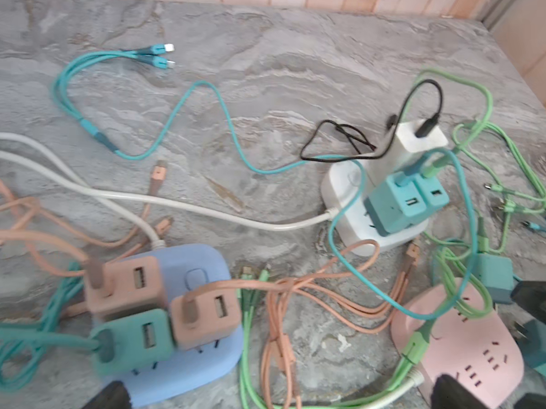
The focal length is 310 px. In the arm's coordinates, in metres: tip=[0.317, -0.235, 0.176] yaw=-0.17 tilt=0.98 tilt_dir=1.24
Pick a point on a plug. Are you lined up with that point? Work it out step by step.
Plug: at (204, 316)
Going straight down, the gripper lands at: (225, 396)
Offset right in the picture ≈ -0.023 m
Offset up in the picture ≈ 0.039 m
Picture right, in the arm's axes = (cos(yaw), sin(yaw)) = (cos(-0.17), sin(-0.17)) = (0.986, -0.169)
Picture up, in the arm's axes = (-sin(yaw), cos(yaw)) = (0.169, 0.986)
Move = offset right * picture right + offset up * picture up = -0.023 * (0.986, -0.169) + 0.039 * (0.169, 0.986) = (-0.016, 0.042) m
Goal = tip + move = (0.317, -0.235) + (-0.016, 0.042) = (0.301, -0.193) m
Length of the move = sqrt((-0.016)^2 + 0.042^2) = 0.045 m
Lined up (within 0.02 m)? 0.045 >= 0.02, so no
